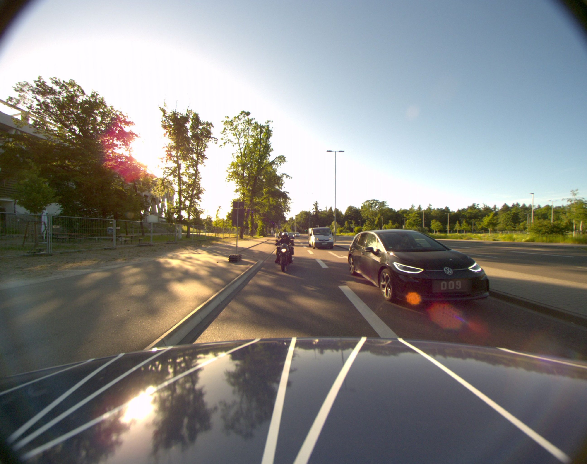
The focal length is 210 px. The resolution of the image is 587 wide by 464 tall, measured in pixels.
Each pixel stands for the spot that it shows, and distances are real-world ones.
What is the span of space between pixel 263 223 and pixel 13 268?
49534 millimetres

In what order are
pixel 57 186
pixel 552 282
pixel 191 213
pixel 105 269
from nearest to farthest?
1. pixel 552 282
2. pixel 105 269
3. pixel 57 186
4. pixel 191 213

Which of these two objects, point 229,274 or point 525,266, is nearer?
point 229,274

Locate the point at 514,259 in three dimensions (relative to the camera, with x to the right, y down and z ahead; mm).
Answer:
(11313, 1301, 10609)

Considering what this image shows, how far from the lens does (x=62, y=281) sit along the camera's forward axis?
6154mm

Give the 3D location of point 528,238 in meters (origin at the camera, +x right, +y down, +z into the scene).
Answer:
(25.16, 0.42, 22.14)

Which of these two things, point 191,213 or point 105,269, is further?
point 191,213

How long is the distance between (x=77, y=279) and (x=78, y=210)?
82.1 feet

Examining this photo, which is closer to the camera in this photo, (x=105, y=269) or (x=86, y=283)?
(x=86, y=283)

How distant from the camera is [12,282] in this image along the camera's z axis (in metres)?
5.86

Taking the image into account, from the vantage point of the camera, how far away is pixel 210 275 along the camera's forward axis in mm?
7402

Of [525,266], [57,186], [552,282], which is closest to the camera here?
[552,282]

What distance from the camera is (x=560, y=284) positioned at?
5.77 m

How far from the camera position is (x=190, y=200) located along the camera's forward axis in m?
32.5

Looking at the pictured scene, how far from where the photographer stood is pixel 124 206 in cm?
2798

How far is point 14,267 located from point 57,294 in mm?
5869

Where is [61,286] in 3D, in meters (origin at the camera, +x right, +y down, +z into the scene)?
(-6.45, 1.43, 5.70)

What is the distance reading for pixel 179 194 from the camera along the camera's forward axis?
28422mm

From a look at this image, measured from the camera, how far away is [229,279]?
22.4 ft

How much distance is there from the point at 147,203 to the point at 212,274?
35.6 metres

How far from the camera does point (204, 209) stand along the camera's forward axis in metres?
30.3

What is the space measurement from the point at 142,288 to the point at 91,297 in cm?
100

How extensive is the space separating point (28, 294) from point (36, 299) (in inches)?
26.7
